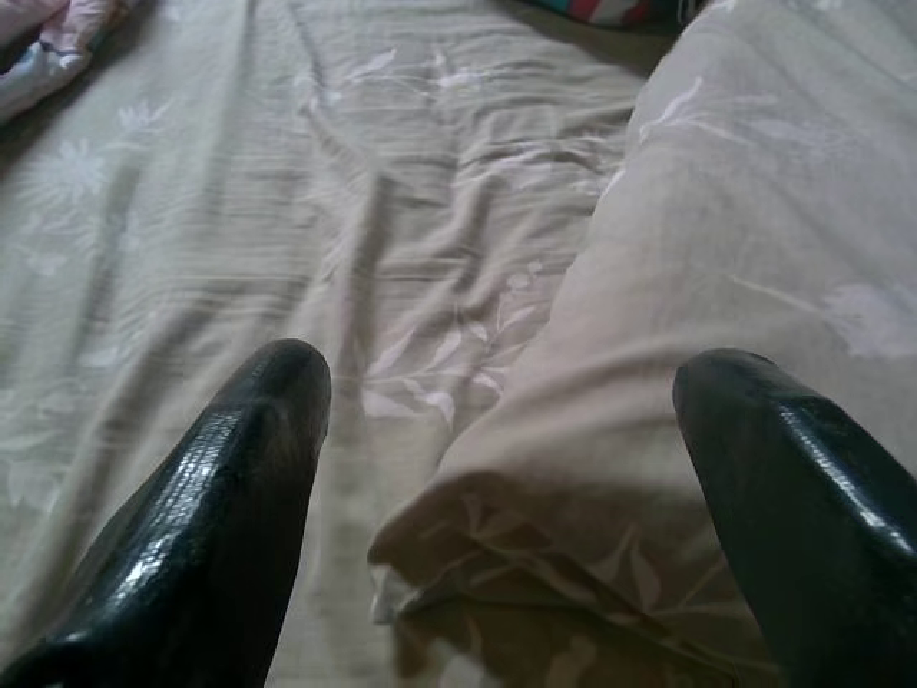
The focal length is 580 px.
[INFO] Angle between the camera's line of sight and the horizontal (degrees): 54 deg
